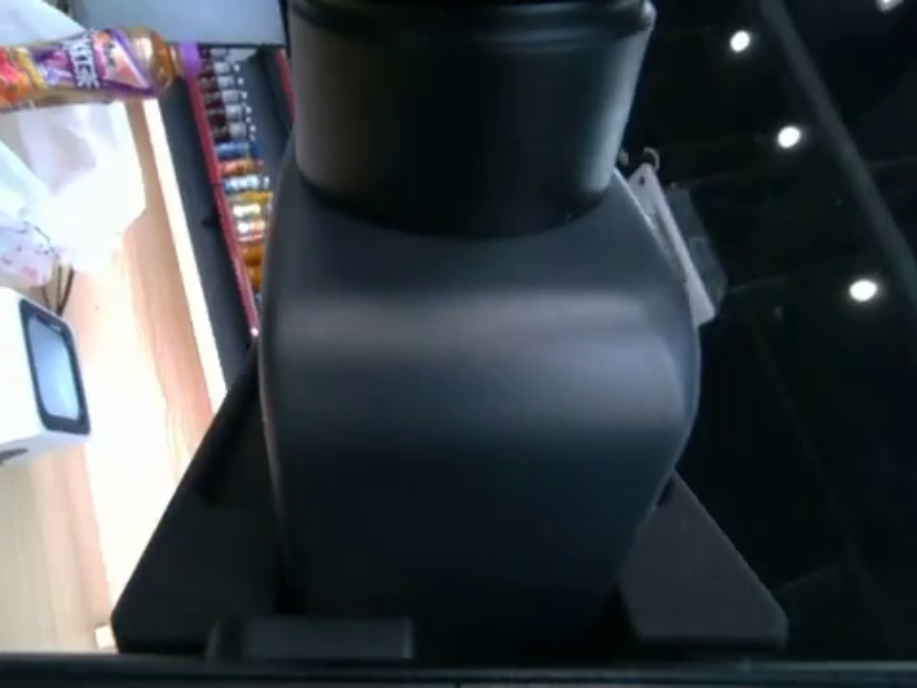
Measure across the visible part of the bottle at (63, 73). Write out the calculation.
Actual size ≈ 5.5 cm
Edges: (61, 40), (66, 103)
Size in pixels = √((66 − 61)² + (103 − 40)²) = 63 px
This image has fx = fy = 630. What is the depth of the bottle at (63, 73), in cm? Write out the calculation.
Depth = focal length × actual size ÷ size in pixels = 630 × 5.5 ÷ 63 = 55.0 cm
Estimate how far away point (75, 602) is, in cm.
57.9
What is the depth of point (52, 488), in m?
0.59
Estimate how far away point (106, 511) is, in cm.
74.1
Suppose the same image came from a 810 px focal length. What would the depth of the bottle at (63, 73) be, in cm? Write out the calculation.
Depth = focal length × actual size ÷ size in pixels = 810 × 5.5 ÷ 63 = 70.7 cm
